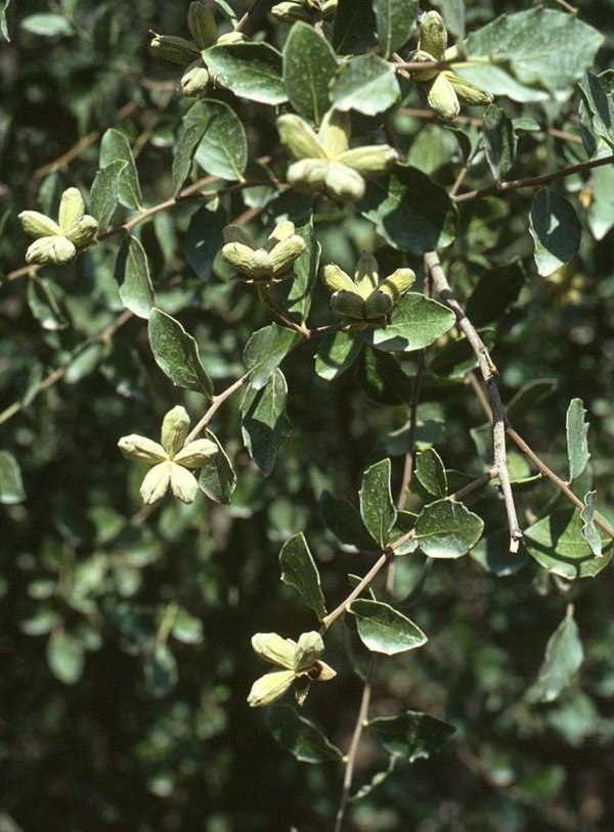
Along the viewing direction, how far away is the star-shaped seed capsule at 331,156? Round it. Tell me briefly.
0.43 m, roughly.

What's the overall length of the oval leaf at 177,354? Round it. Tell me briefly.
Roughly 0.03 m at its longest.

Does the star-shaped seed capsule at 331,156 stretch wider than 0.07 m?
no

Before the grasp: does the green leaf at 531,53 fit within a 0.06 m grip aperture?
yes

